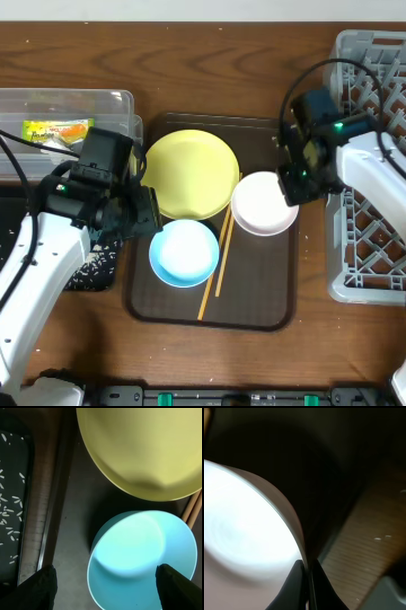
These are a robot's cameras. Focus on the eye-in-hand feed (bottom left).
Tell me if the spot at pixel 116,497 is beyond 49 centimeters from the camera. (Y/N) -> N.
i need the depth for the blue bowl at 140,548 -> Roughly 22.7 centimeters.
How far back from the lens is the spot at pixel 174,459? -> I'd say 21.1 centimeters.
